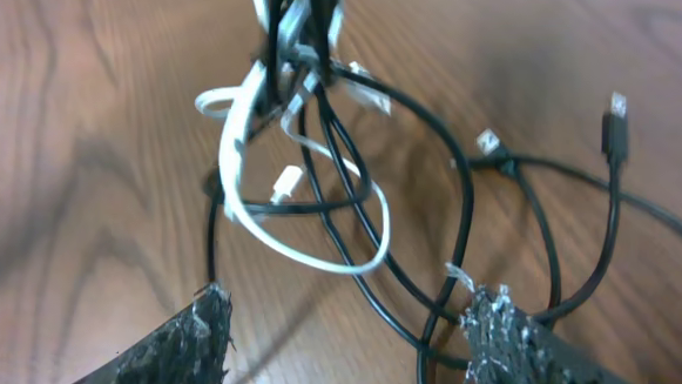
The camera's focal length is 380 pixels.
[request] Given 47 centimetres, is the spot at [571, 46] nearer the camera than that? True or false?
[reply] true
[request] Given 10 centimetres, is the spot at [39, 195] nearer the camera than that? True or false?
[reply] false
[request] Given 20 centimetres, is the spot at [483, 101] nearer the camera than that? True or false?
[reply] false
